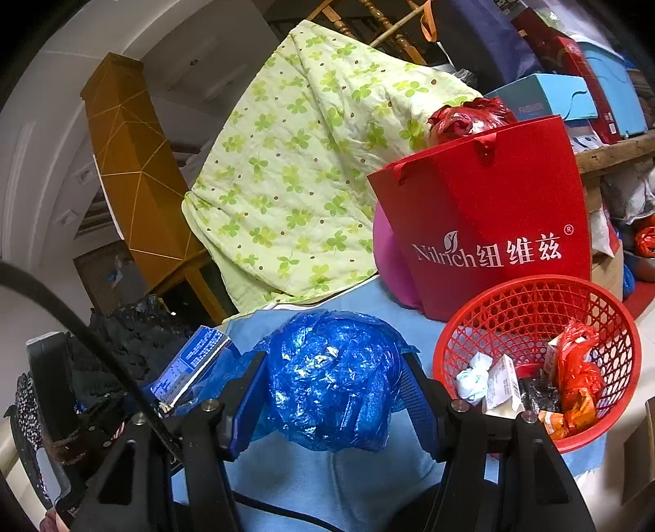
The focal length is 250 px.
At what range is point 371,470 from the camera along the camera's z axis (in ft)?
0.906

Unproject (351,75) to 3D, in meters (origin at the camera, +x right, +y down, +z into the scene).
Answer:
(0.077, -0.830, 0.716)

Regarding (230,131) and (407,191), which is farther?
(230,131)

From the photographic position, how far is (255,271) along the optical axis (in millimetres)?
1149

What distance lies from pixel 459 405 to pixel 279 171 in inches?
49.22

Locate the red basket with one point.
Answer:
(614, 340)

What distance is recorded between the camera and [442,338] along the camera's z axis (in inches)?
10.26

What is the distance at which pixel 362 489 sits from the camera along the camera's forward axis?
25.3 centimetres

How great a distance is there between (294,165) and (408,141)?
25.11 inches

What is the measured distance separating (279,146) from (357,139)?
485mm

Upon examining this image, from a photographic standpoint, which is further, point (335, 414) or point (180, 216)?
point (180, 216)

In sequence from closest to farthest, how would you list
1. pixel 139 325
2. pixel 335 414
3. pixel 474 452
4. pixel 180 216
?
pixel 474 452 → pixel 335 414 → pixel 139 325 → pixel 180 216

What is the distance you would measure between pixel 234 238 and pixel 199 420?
1.273 meters

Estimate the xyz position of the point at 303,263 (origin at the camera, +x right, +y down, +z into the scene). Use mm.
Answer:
(-128, -113, 1143)

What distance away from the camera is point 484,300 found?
0.285 meters

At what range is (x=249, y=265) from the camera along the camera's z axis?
1.156m

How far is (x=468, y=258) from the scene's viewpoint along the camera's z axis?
1.055 feet

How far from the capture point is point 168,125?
227.7 centimetres
